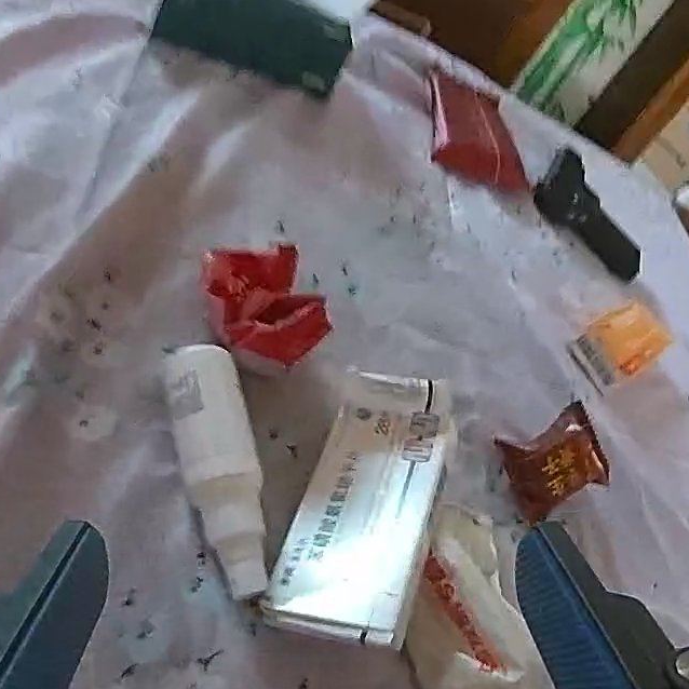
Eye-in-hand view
From this photo, how wide is the red wrapper seen at (260, 321)? [centimeters]
Answer:
4.9 centimeters
Depth to the red wrapper seen at (260, 321), please. [centimeters]
Answer:
27.8 centimeters
How far from the camera would you say the red pouch seen at (470, 140) is? [centimeters]
Answer:
51.5 centimeters
